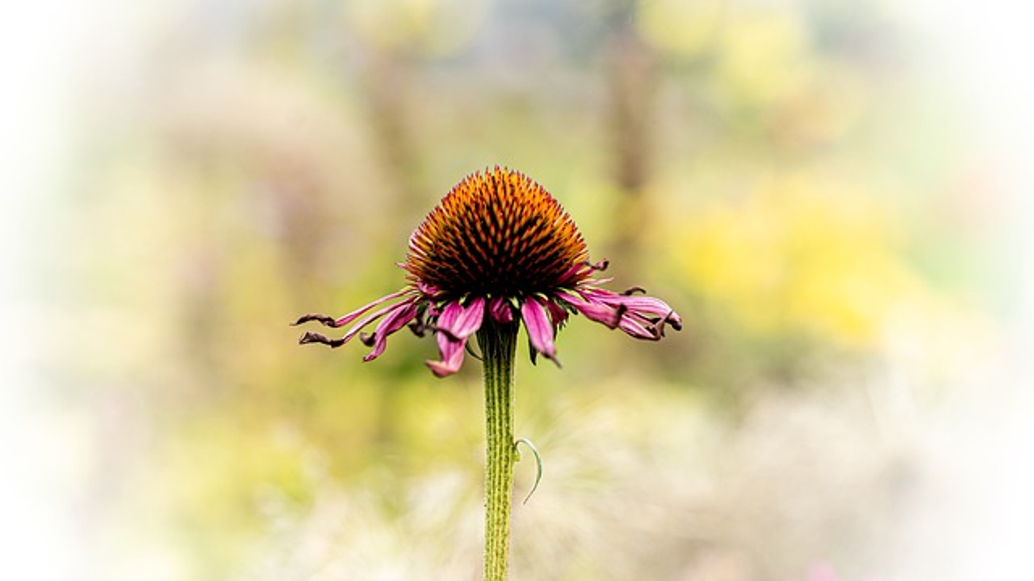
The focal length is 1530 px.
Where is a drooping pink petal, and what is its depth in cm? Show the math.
Pixel: (353, 313)
Edges: (294, 323), (412, 291)
Span in pixels = √((412 - 294)² + (323 - 291)²) = 122 px
Real span ≈ 2.4 cm
Depth = focal length · real span / span in pixels = 1530 · 2.4 / 122 = 30.1 cm
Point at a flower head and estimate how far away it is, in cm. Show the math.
Pixel: (496, 276)
Edges: (296, 321), (668, 305)
Span in pixels = √((668 - 296)² + (321 - 305)²) = 372 px
Real span ≈ 7.3 cm
Depth = focal length · real span / span in pixels = 1530 · 7.3 / 372 = 30.0 cm
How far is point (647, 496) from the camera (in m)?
0.436
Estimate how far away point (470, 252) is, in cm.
30.1
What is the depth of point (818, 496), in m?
0.449
